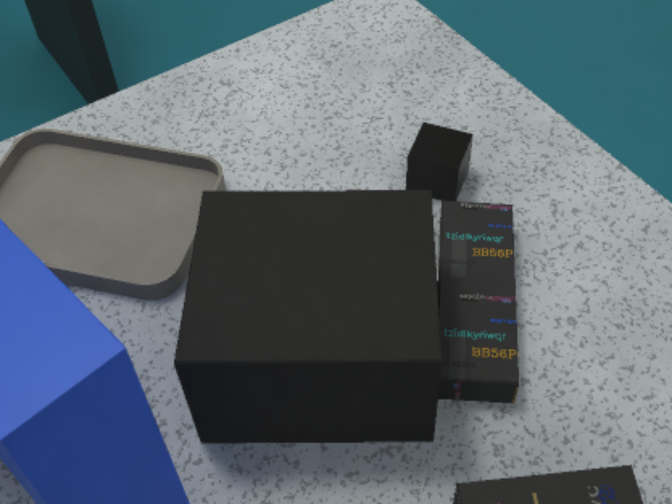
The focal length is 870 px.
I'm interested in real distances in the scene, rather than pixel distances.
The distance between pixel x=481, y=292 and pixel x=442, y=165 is 78 mm.
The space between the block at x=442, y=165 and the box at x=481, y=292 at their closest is 14 mm.
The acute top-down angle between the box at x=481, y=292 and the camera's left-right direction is 84 degrees.
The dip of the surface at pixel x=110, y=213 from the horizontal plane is 0 degrees.
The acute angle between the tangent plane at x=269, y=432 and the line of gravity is 0 degrees.
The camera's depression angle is 52 degrees.
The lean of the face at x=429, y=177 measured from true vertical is 0 degrees.
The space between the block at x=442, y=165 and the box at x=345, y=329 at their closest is 55 mm.
